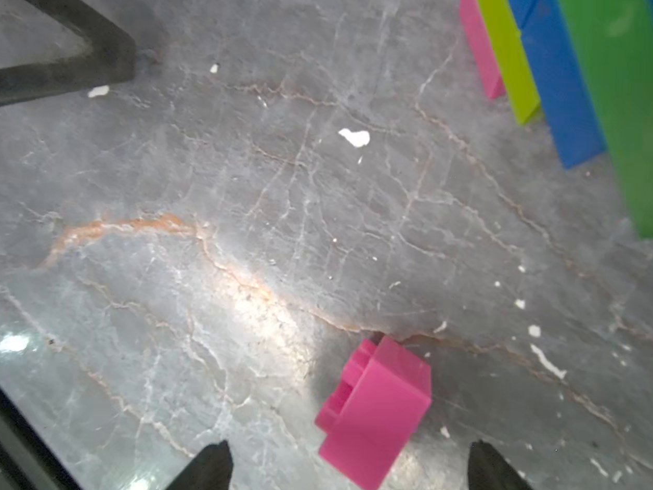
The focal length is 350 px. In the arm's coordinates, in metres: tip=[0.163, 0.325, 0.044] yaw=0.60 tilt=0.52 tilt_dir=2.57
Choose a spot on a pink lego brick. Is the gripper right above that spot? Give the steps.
Pink lego brick: pixel (375, 408)
Spot straight below the gripper: (355, 454)
Offset right in the image ≈ 0.005 m
Offset up in the image ≈ 0.013 m
Image right, in the arm's axes = (cos(yaw), sin(yaw)) = (cos(0.60), sin(0.60)) = (0.825, 0.565)
Image up, in the arm's axes = (-sin(yaw), cos(yaw)) = (-0.565, 0.825)
Move = offset right · image right + offset up · image up = 0.005 · (0.825, 0.565) + 0.013 · (-0.565, 0.825) = (-0.003, 0.014) m
Goal = tip + move = (0.163, 0.325) + (-0.003, 0.014) = (0.160, 0.339) m
Length of the move = √((-0.003)² + 0.014²) = 0.014 m
Lined up (within 0.02 m)? 0.014 < 0.02, so yes
